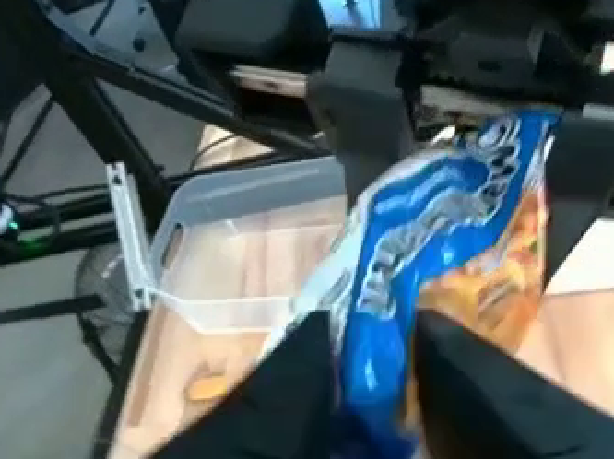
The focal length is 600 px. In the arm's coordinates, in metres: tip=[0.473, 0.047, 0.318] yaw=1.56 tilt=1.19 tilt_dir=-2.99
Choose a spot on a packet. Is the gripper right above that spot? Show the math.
Packet: at (437, 247)
Where the gripper would land: (384, 342)
Offset right in the picture: about 0.013 m
Offset up in the picture: about 0.017 m
Picture right, in the arm's axes = (cos(yaw), sin(yaw)) = (cos(1.56), sin(1.56)) = (0.011, 1.000)
Picture up, in the arm's axes = (-sin(yaw), cos(yaw)) = (-1.000, 0.011)
Move = offset right * picture right + offset up * picture up = 0.013 * (0.011, 1.000) + 0.017 * (-1.000, 0.011) = (-0.017, 0.013) m
Goal = tip + move = (0.473, 0.047) + (-0.017, 0.013) = (0.456, 0.060) m
Distance to move = sqrt((-0.017)^2 + 0.013^2) = 0.021 m
Lined up (within 0.02 m)? 0.021 >= 0.02, so no
